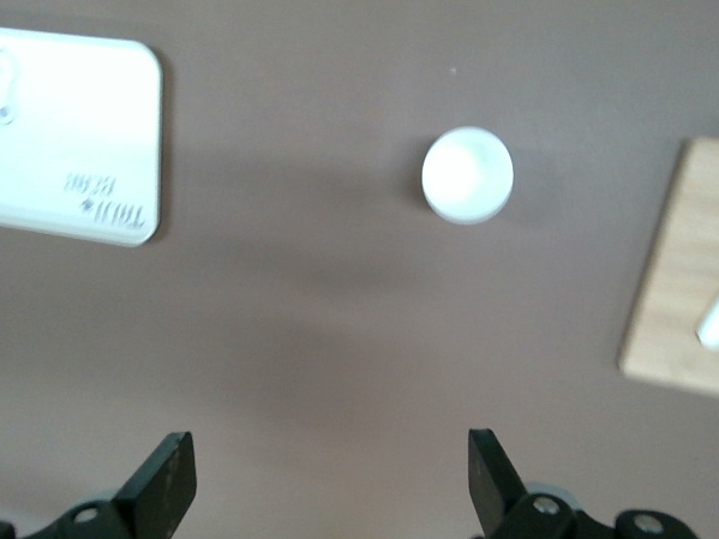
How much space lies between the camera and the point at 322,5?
1.512ft

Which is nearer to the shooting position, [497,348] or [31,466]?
[497,348]

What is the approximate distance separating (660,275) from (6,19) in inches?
29.49

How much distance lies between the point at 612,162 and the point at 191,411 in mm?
557

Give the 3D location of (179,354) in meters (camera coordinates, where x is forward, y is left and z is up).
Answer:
(0.572, 0.222, -0.105)

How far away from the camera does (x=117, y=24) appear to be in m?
0.498

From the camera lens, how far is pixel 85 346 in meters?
0.593

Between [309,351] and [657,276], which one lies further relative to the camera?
[309,351]

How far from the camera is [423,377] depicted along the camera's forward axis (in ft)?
1.724

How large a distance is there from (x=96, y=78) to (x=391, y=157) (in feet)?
1.120

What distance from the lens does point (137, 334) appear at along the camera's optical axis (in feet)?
1.890

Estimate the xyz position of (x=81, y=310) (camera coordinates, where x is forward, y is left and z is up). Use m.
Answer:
(0.583, 0.351, -0.052)

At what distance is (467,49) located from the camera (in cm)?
44.7

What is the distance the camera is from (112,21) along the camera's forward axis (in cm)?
49.8

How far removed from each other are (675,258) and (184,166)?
1.703 feet

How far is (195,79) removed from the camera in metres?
0.497

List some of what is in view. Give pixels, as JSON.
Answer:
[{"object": "cup", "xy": [467, 174]}]

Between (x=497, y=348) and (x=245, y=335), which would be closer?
(x=497, y=348)
